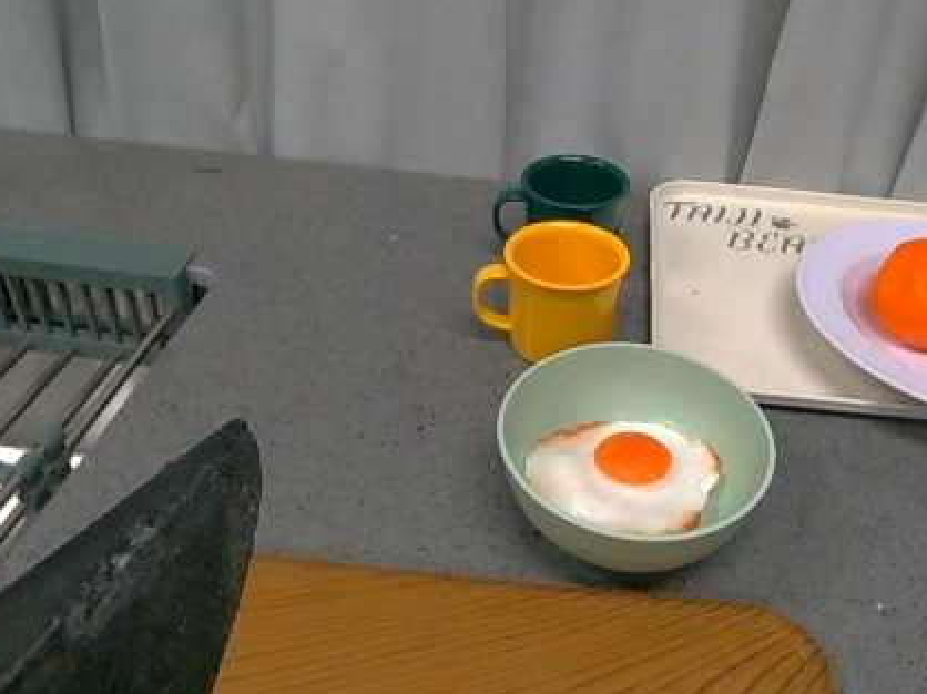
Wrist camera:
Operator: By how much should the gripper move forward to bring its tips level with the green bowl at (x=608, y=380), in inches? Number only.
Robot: 12.5
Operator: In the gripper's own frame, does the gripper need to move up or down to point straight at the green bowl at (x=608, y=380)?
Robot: down
